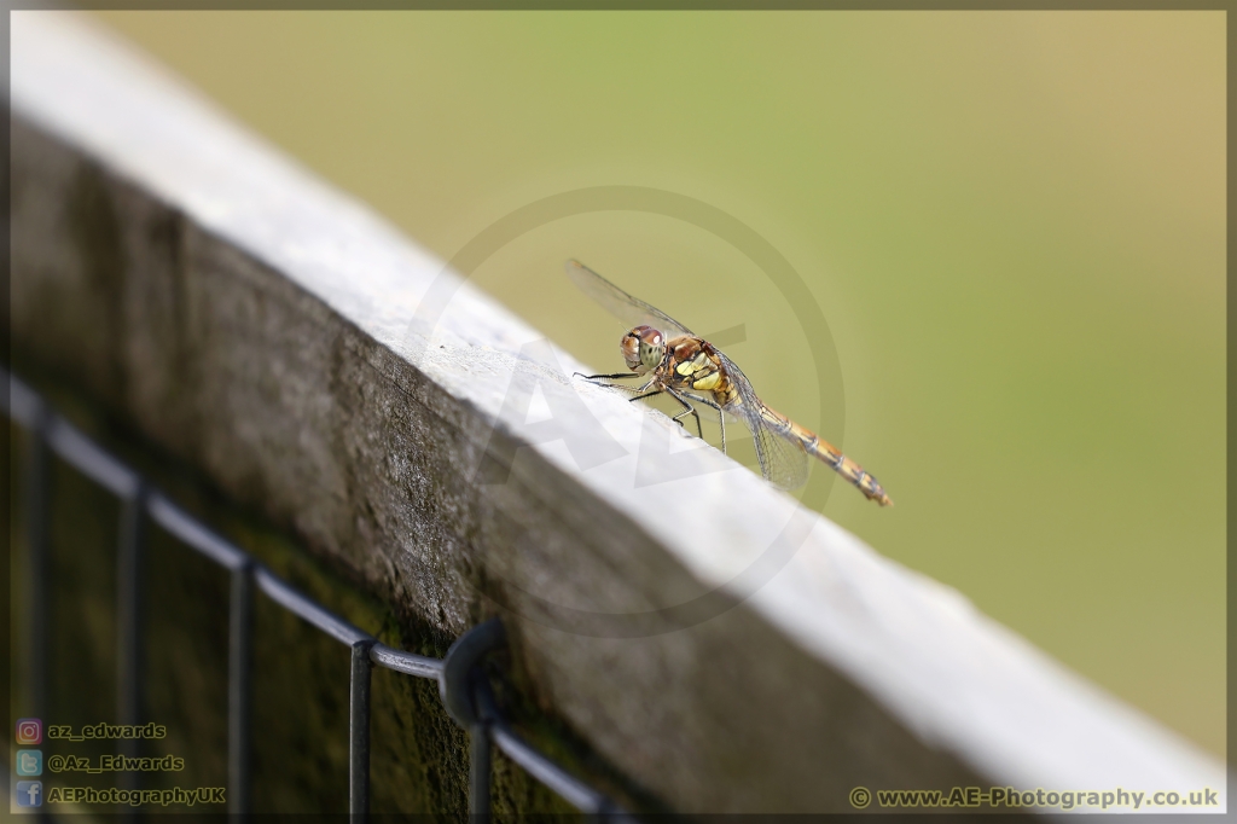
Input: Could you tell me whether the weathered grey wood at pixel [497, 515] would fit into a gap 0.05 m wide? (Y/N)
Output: Y
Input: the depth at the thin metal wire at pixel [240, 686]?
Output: 0.18 m
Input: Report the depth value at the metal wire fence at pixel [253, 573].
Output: 0.18 m
